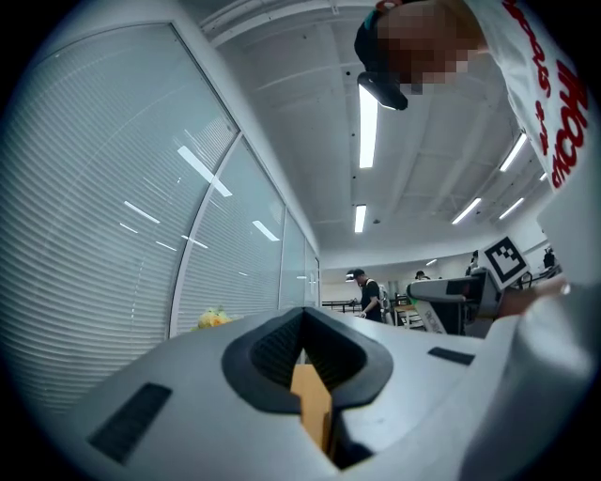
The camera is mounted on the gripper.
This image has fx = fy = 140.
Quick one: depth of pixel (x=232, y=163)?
It's roughly 0.88 metres from the lens.

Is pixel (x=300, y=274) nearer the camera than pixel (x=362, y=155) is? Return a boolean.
False

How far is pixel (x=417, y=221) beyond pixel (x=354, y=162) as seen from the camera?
1.38 metres more distance.

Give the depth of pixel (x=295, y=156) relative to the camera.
Roughly 2.34 metres from the viewpoint.

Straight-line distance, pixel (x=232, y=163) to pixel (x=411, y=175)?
Roughly 3.56 metres in a straight line.

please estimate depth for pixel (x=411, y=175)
It's about 2.56 metres away.

